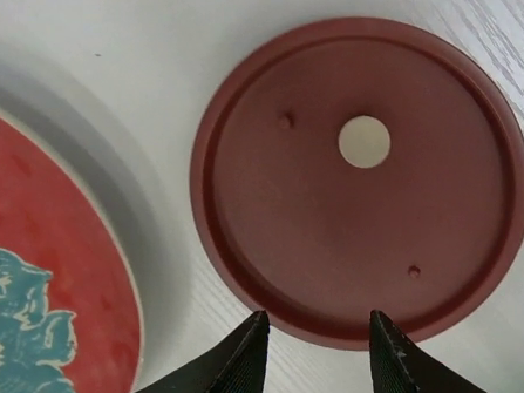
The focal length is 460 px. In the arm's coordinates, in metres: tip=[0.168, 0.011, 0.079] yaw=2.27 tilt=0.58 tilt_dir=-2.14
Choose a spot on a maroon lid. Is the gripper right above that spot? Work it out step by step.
Maroon lid: pixel (320, 239)
Where the gripper would land: (345, 252)
Gap right in the picture ~ -0.011 m
Gap up in the picture ~ 0.005 m
Picture right, in the arm's axes = (cos(yaw), sin(yaw)) = (cos(2.27), sin(2.27)) = (-0.644, 0.765)
Picture up, in the arm's axes = (-sin(yaw), cos(yaw)) = (-0.765, -0.644)
Move = gap right * picture right + gap up * picture up = -0.011 * (-0.644, 0.765) + 0.005 * (-0.765, -0.644) = (0.003, -0.012) m
Goal = tip + move = (0.168, 0.011) + (0.003, -0.012) = (0.171, -0.001) m
Distance to move = sqrt(0.003**2 + (-0.012)**2) = 0.012 m
Lined up (within 0.02 m)? 0.012 < 0.02, so yes
